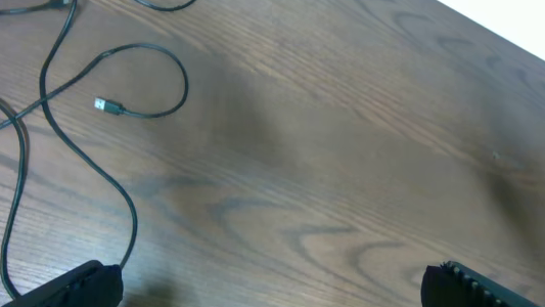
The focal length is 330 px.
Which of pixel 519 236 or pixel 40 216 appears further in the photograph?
pixel 519 236

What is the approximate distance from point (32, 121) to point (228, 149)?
0.765 ft

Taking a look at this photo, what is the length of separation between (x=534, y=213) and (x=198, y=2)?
0.707 metres

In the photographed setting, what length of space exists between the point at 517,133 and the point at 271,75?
53.1cm

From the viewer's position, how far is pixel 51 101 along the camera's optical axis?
1.313 ft

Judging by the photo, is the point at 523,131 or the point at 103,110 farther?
the point at 523,131

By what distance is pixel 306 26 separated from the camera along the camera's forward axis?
0.566 meters

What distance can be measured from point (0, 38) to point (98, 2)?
0.411 ft

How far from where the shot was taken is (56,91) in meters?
0.405

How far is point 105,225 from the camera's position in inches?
14.98

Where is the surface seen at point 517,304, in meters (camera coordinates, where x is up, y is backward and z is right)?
(-0.031, -0.067, 0.051)

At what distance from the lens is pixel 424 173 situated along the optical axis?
0.558m

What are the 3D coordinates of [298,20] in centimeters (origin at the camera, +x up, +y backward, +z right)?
(22.2, -56.3, 4.3)

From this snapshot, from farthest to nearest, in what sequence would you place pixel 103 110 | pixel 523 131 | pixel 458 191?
pixel 523 131 → pixel 458 191 → pixel 103 110

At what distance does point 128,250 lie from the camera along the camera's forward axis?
1.249 feet

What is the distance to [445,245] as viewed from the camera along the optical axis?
52.9cm

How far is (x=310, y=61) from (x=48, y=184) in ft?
1.327

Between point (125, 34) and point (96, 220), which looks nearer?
point (96, 220)

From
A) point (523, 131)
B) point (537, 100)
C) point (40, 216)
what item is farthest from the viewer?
point (537, 100)

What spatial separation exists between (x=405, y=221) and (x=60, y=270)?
1.535 feet

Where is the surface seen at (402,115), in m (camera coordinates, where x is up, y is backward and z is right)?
(0.067, -0.578, 0.226)

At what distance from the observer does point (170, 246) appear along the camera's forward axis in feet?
1.301

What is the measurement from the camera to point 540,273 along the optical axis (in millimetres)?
579
